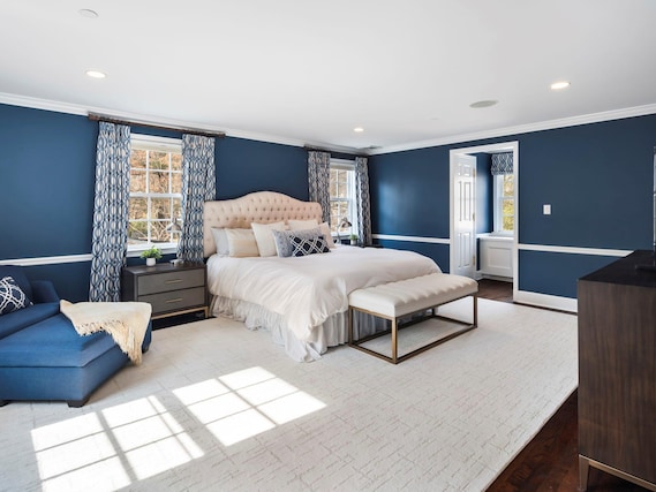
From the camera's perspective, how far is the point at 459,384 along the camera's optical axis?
2.91 meters

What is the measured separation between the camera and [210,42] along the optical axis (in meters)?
2.56

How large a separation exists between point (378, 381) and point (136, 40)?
9.63ft

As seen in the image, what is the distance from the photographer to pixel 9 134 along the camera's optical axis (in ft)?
11.9

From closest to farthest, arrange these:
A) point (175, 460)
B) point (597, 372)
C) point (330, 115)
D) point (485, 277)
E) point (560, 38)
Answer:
point (597, 372) < point (175, 460) < point (560, 38) < point (330, 115) < point (485, 277)

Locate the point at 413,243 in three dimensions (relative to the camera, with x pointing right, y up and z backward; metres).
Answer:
(1.48, 0.04, -6.83)

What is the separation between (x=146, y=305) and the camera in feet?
10.9

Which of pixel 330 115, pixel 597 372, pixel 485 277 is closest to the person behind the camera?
pixel 597 372

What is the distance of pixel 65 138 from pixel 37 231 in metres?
1.00

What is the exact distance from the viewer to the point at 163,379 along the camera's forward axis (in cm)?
294

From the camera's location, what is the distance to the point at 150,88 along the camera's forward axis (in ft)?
11.4

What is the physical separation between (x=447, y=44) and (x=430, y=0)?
608 mm

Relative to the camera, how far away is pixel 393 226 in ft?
23.2

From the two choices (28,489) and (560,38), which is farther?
(560,38)

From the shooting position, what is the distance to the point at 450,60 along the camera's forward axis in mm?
2937

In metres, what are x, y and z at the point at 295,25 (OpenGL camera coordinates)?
(-0.20, 1.34, -2.35)

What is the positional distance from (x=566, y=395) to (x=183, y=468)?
251cm

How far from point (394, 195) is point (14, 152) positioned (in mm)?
5412

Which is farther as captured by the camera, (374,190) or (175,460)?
(374,190)

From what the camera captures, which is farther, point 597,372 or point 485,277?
point 485,277

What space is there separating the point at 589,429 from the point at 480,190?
5.86 metres

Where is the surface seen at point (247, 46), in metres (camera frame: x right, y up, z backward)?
(-0.56, 1.37, -2.63)

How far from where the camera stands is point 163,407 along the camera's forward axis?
253cm
